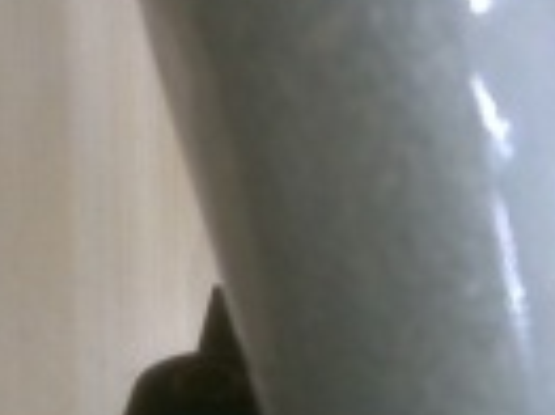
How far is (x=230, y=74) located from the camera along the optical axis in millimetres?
58

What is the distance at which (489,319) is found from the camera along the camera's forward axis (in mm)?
56

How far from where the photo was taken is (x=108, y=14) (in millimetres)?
297

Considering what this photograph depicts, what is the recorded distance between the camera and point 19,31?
25.9 centimetres

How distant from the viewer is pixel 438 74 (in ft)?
0.178

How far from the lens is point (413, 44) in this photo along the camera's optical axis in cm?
5.4

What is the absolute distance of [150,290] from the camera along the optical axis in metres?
0.283

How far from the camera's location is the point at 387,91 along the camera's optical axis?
5.5 cm

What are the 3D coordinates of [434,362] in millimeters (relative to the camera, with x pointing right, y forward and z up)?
(10, 57, -10)

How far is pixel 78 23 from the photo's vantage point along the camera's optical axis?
283 mm
